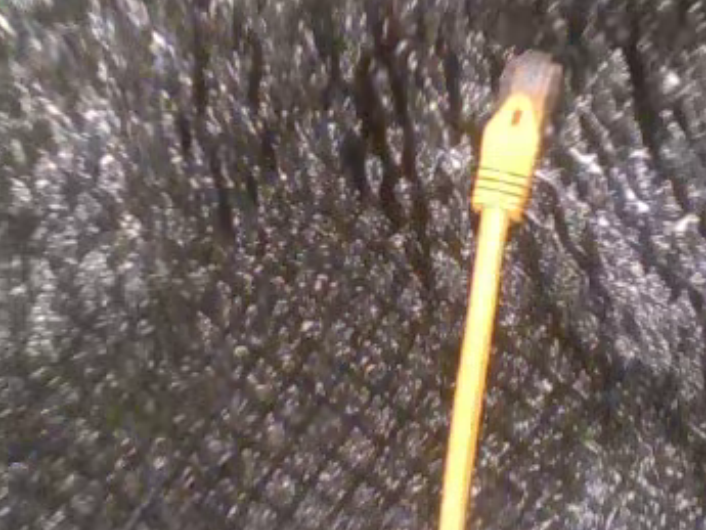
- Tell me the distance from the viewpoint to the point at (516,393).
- 0.290 m.
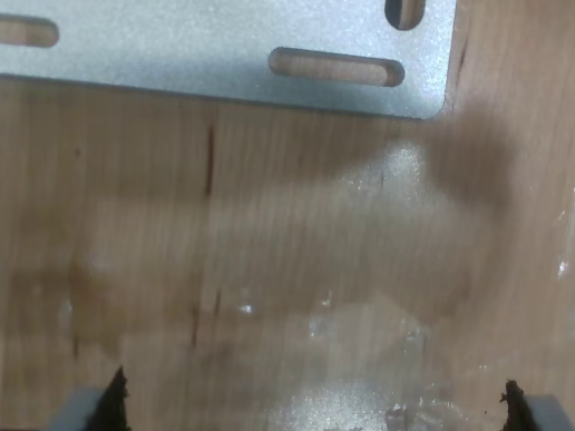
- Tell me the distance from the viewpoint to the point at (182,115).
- 0.161 m.
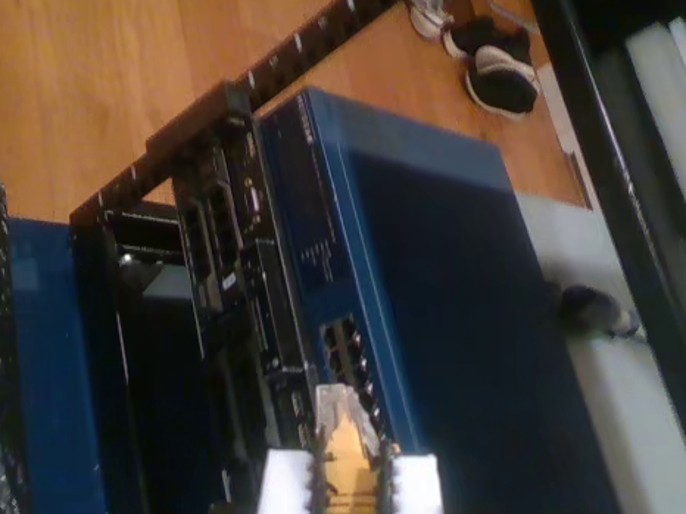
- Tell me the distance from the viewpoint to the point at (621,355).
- 0.795 m.
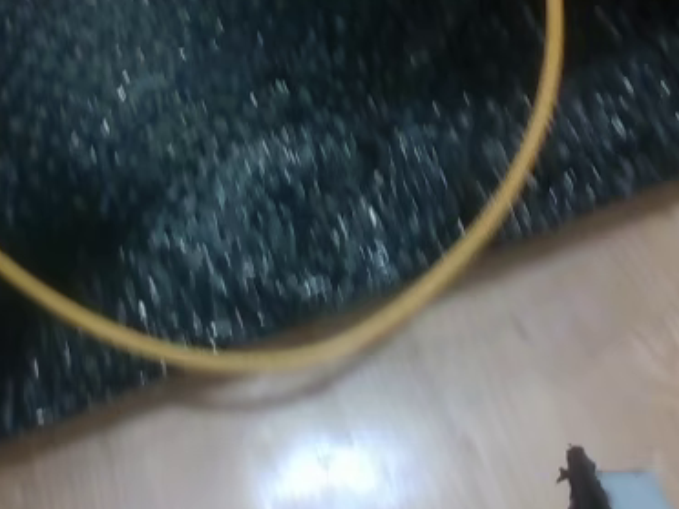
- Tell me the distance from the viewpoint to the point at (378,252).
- 0.437 m.
